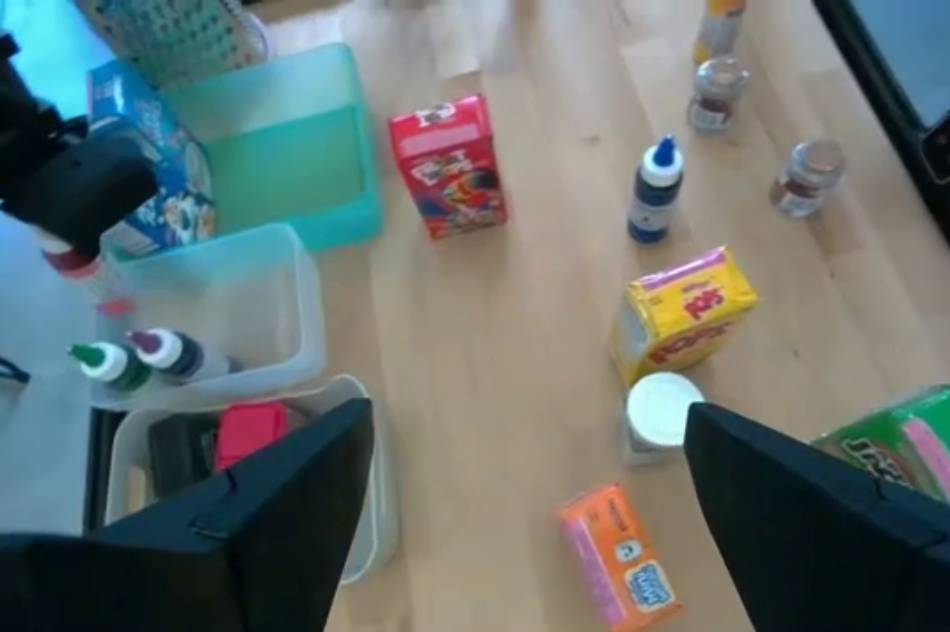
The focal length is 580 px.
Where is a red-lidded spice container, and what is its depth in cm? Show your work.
Location: (810, 178)
Edge pixels: (788, 213), (829, 141)
Span in the image = √((829 - 788)² + (213 - 141)²) = 83 px
True span ≈ 6.2 cm
Distance = focal length × true span / span in the image = 580 × 6.2 / 83 = 43.3 cm
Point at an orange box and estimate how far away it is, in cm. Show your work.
Location: (633, 592)
Edge pixels: (586, 576), (650, 544)
Span in the image = √((650 - 586)² + (576 - 544)²) = 72 px
True span ≈ 3.7 cm
Distance = focal length × true span / span in the image = 580 × 3.7 / 72 = 29.8 cm
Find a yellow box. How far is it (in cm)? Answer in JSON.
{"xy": [688, 302], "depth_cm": 34.1}
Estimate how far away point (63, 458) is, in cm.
145.3
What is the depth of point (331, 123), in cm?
59.8
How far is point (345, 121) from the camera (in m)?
0.60
